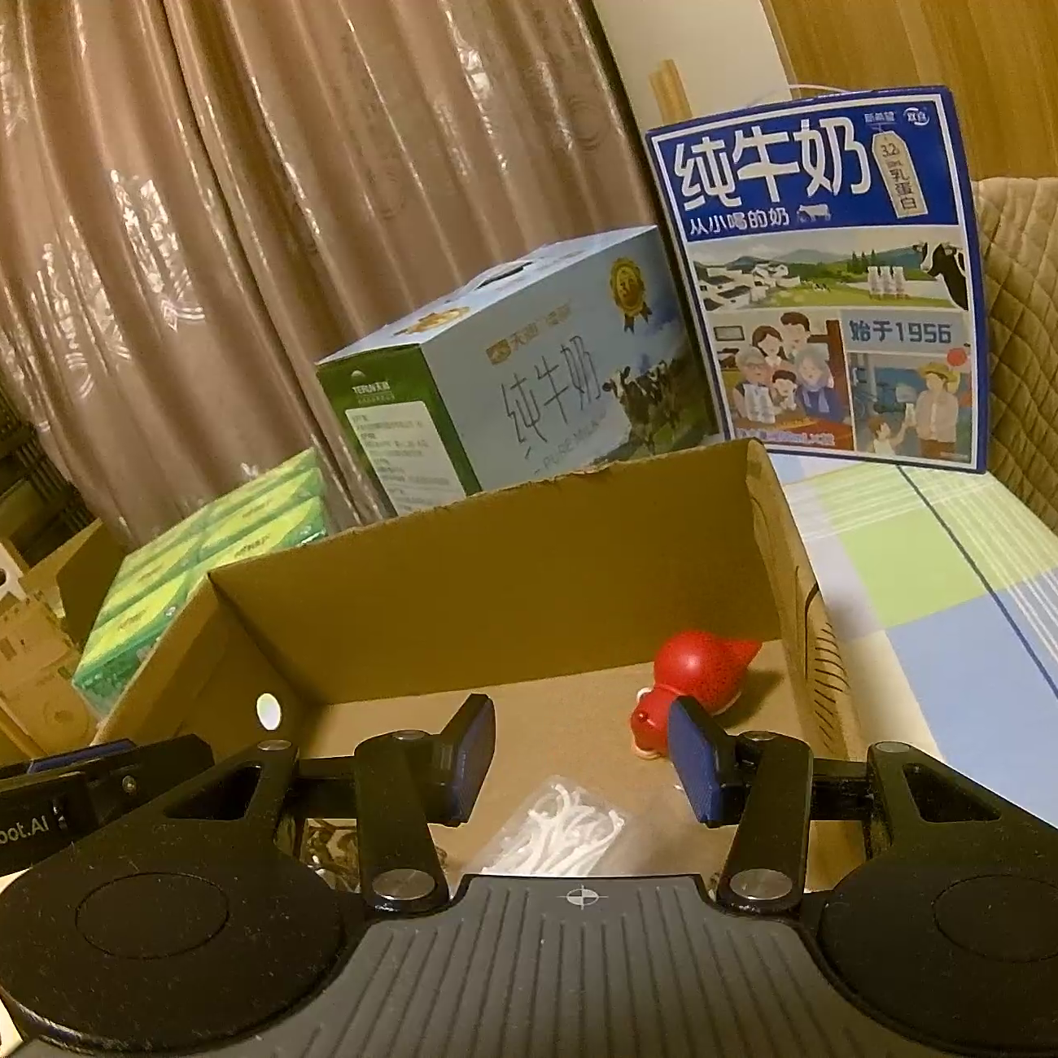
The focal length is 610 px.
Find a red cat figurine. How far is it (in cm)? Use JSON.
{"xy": [702, 666], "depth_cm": 28.1}
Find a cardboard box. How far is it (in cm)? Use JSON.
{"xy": [562, 361], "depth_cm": 38.4}
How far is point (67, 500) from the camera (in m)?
1.38
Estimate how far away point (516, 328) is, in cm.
34.9
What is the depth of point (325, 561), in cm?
31.6
